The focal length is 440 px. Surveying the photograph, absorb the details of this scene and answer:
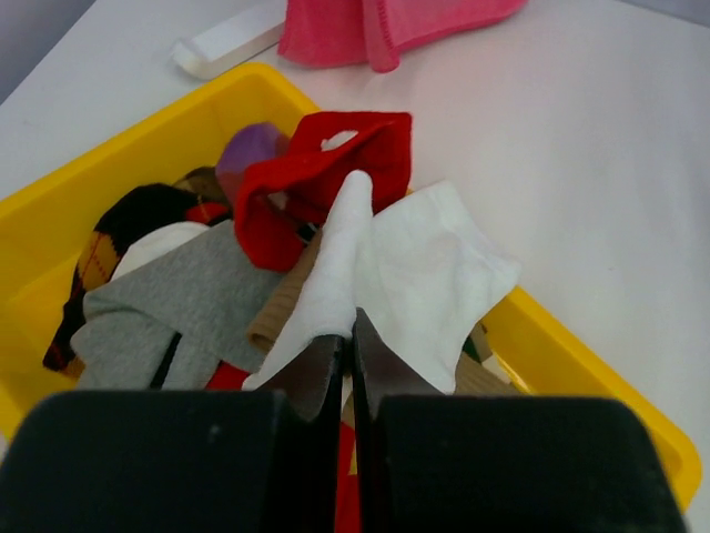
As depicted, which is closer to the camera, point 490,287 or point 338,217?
point 338,217

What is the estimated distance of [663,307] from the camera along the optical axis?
1.072 feet

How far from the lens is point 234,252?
9.92 inches

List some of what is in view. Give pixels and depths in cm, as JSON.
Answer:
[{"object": "bin", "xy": [587, 384], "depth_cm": 24.7}, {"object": "red sock", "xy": [315, 188], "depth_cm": 24.8}]

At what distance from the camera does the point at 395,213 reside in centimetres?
21.8

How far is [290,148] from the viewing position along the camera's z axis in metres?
0.27

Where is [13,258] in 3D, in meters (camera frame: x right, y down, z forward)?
(-0.206, -0.006, 0.260)

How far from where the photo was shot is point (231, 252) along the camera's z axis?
0.25 m

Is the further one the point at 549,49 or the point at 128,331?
the point at 549,49

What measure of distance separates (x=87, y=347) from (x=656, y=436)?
1.020 ft

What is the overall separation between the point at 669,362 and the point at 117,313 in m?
0.37

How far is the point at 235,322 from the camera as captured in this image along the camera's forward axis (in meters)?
0.23

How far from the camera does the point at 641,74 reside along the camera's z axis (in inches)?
16.87

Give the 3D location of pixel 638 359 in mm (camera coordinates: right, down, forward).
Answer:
(202, 64, 308)

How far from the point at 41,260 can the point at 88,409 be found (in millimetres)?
300

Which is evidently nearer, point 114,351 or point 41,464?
point 41,464

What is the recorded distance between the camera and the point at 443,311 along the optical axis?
20.5 cm

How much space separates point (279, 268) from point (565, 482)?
20.1 cm
